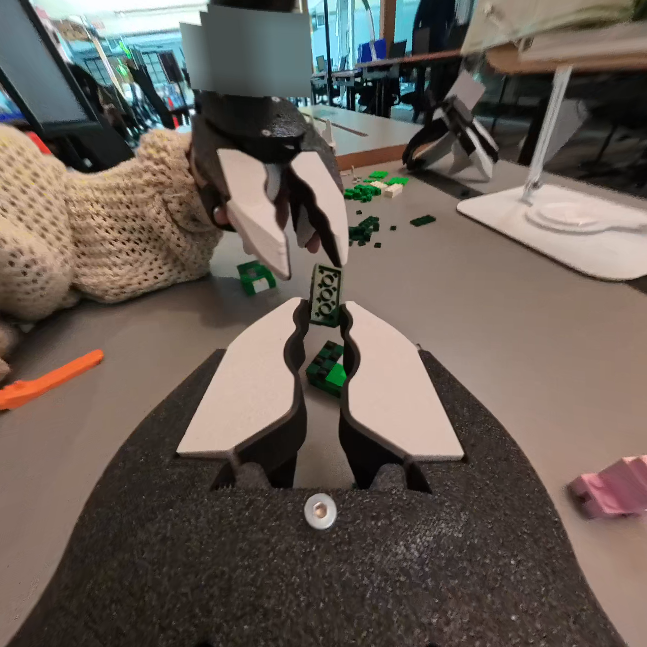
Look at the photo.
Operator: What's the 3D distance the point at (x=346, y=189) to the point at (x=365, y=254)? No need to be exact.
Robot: 24 cm.
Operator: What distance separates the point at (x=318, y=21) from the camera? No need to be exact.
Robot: 467 cm.
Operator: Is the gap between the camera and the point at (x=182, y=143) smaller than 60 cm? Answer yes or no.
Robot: Yes.
